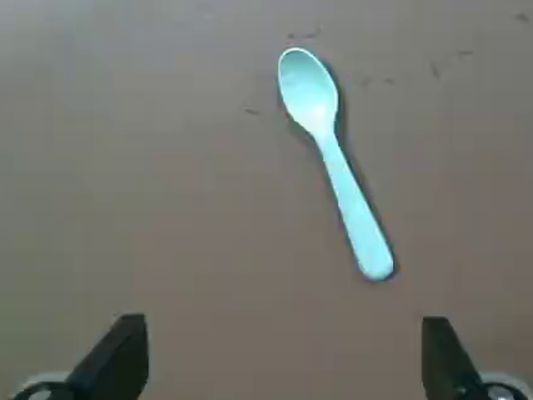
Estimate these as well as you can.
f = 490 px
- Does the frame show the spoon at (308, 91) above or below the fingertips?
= Above.
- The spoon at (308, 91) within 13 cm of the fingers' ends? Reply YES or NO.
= NO.
